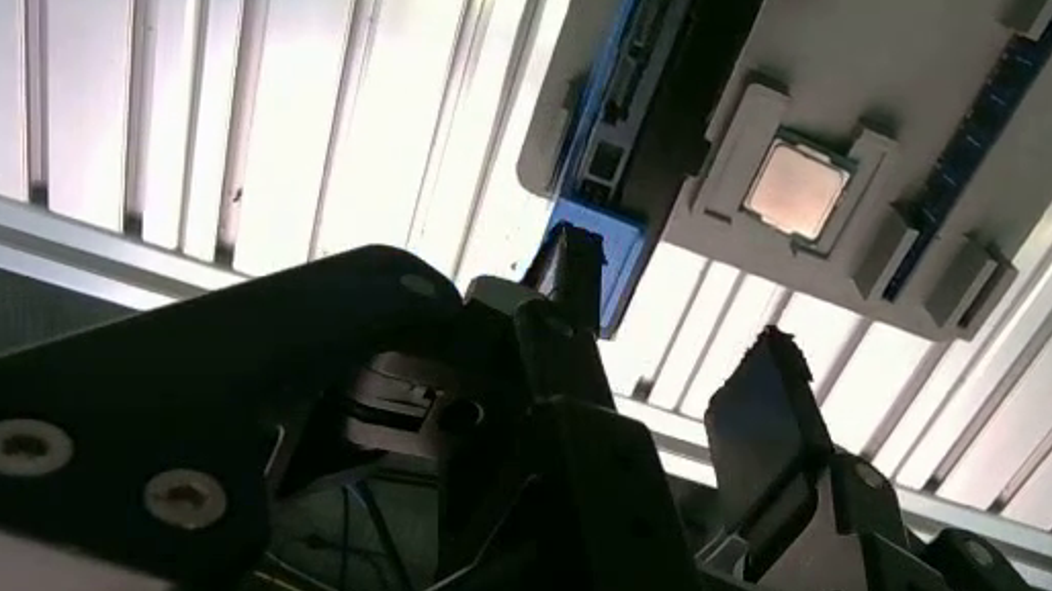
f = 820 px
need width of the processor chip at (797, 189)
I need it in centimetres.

3.2 cm

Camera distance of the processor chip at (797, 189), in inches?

12.6 in

